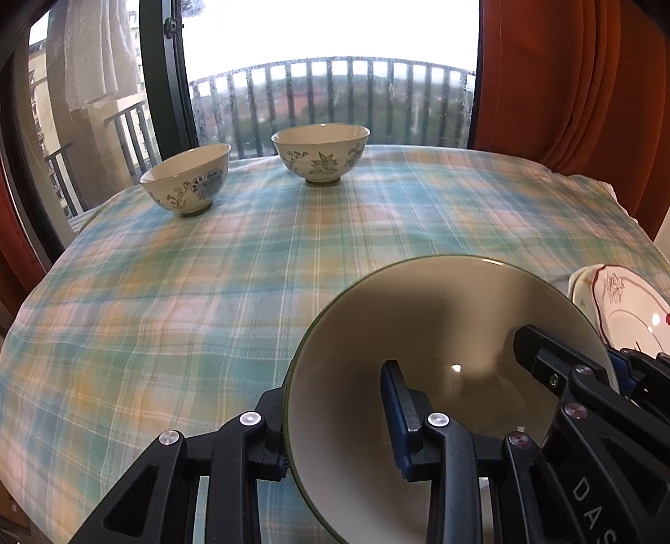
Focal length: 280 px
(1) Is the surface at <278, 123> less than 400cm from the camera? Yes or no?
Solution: Yes.
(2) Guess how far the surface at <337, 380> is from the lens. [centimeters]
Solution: 9.8cm.
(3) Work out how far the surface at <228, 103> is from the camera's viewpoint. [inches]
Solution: 63.2in.
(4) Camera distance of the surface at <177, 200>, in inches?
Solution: 10.7in.
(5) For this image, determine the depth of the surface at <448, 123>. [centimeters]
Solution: 172.1cm.
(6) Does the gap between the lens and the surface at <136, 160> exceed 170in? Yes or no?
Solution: No.
